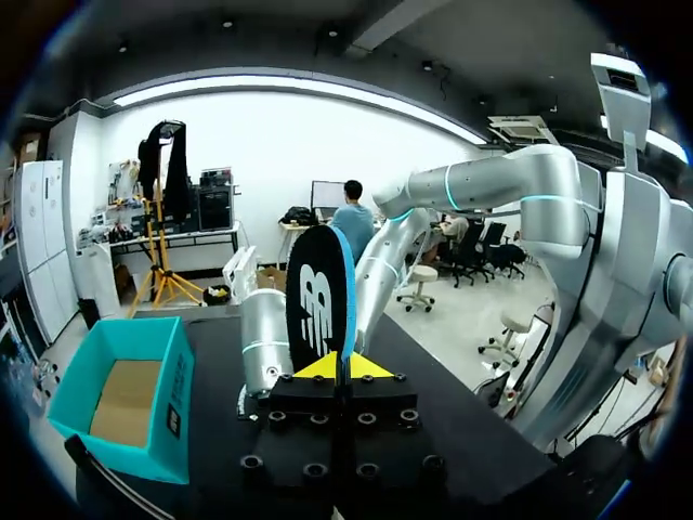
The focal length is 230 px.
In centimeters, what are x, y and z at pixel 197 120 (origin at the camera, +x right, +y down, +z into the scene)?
(-179.9, -177.0, 194.9)

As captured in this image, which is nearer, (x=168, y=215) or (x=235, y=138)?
(x=168, y=215)

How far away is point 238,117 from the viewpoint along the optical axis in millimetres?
2164

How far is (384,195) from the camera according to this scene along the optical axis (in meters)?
0.545

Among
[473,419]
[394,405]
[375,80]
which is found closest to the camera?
[394,405]

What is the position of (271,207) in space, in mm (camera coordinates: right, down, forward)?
(-922, -728, 2713)

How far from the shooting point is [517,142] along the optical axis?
2.889 meters

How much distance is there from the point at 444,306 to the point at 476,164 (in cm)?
244.9

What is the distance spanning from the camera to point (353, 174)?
9.878ft

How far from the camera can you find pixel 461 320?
7.255ft

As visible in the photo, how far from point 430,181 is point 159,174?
231.4cm

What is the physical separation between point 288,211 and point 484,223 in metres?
2.735

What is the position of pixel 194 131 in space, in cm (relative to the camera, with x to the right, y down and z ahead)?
(-182.7, -162.7, 198.1)

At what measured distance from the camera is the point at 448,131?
11.311 feet

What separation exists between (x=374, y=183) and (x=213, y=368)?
10.360ft

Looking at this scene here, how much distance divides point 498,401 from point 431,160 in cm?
374.3

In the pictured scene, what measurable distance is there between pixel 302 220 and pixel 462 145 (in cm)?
358.6

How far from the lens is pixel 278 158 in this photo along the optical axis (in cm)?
255.1

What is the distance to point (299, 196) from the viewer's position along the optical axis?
281.6cm

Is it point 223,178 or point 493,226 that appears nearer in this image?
point 223,178

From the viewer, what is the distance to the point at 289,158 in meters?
2.605

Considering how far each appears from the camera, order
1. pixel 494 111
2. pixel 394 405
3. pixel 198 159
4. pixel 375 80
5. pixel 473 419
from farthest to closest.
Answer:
pixel 494 111 → pixel 375 80 → pixel 198 159 → pixel 473 419 → pixel 394 405

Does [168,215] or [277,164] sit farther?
[277,164]
